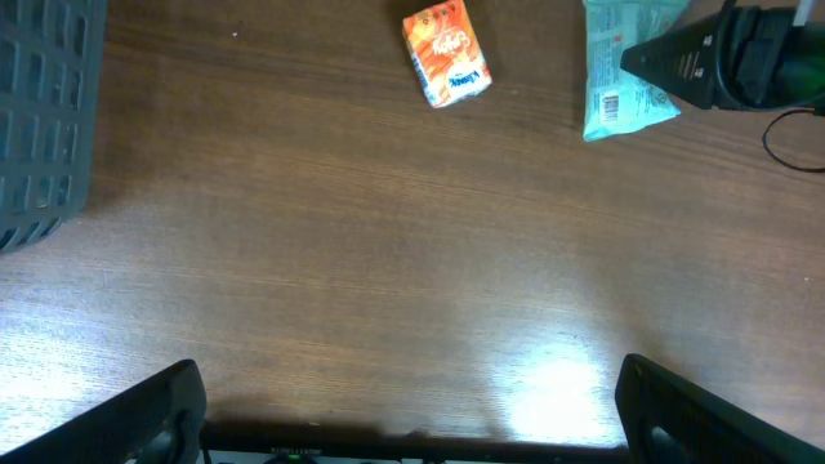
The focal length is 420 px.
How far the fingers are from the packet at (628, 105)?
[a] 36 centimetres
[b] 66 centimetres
a
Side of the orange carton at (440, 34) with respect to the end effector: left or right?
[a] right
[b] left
a
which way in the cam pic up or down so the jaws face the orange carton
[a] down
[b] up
b
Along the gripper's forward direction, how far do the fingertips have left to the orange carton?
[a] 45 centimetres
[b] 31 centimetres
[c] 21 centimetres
b
